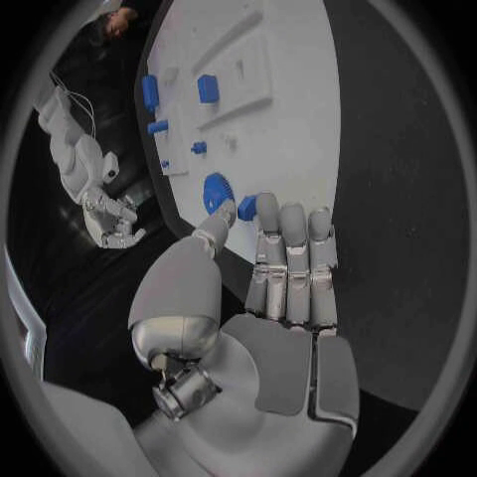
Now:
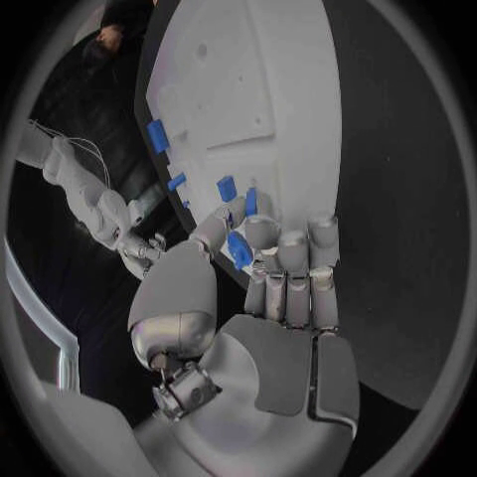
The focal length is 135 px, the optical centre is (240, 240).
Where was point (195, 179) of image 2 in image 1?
[177, 120]
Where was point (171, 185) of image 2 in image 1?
[150, 128]
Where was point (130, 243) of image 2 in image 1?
[94, 193]
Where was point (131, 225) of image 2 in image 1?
[102, 178]
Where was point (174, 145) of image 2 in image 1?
[164, 98]
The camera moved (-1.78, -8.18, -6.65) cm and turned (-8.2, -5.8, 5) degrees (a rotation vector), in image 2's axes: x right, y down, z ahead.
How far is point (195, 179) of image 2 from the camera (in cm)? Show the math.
Match in image 1: (177, 120)
Lens distortion: too large to triangulate
Estimated depth ≈ 22.4 cm
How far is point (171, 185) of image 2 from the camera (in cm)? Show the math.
Match in image 1: (150, 128)
Lens distortion: too large to triangulate
Estimated depth ≈ 22.7 cm
